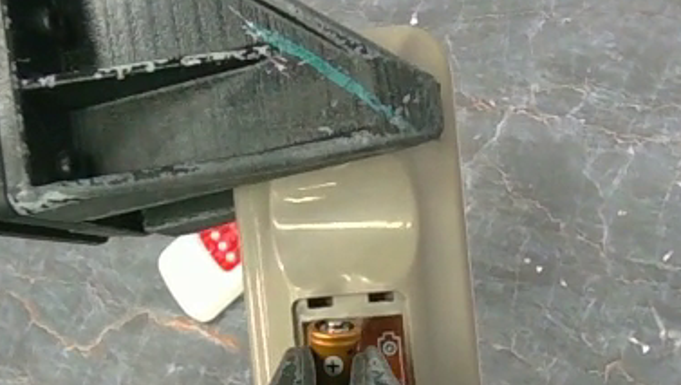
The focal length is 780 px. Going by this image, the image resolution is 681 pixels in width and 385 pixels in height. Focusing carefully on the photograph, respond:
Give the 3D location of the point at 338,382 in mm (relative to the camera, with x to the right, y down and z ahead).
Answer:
(0, 30, 120)

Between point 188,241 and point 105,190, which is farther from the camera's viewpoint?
point 188,241

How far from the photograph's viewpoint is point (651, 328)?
1.066 feet

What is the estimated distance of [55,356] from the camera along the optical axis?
1.514 feet

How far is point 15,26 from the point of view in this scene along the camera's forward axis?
15.3 centimetres

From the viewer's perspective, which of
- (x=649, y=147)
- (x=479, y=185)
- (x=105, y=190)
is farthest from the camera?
(x=479, y=185)

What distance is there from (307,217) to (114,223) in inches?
1.97

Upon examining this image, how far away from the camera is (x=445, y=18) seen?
46.4 centimetres

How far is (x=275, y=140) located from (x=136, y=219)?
53 mm

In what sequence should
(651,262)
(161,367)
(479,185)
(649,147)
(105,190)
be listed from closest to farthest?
(105,190), (651,262), (649,147), (479,185), (161,367)

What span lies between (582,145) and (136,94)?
10.85 inches

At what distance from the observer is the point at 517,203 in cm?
38.3

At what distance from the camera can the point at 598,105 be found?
1.284ft

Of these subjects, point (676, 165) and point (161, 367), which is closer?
point (676, 165)

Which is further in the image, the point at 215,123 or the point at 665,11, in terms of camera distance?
the point at 665,11

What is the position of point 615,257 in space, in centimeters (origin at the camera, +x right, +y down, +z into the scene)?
(12.3, 2.9, 34.8)

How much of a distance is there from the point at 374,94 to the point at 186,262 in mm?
301

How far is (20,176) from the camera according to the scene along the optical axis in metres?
0.146

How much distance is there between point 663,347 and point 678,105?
0.396 feet

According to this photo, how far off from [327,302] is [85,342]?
13.41 inches

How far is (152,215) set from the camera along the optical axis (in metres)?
0.189

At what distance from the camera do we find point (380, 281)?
15.6 centimetres

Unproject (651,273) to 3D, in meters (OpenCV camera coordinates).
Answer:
(0.135, 0.036, 0.337)
